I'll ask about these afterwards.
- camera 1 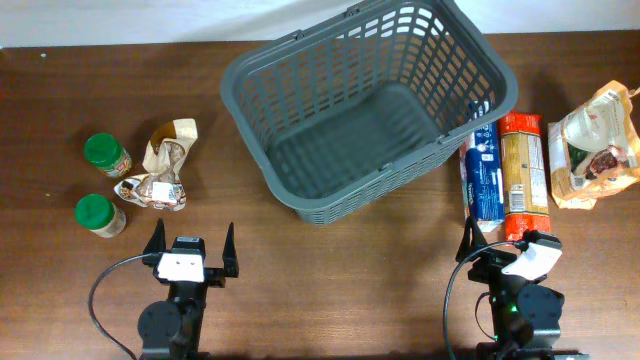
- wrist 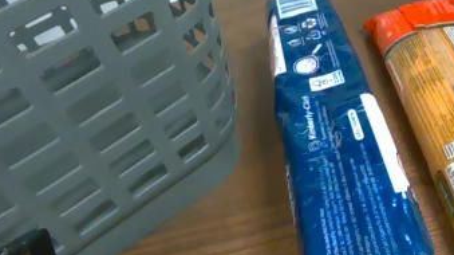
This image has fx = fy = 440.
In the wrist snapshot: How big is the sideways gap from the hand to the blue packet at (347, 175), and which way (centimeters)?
right by 2.8
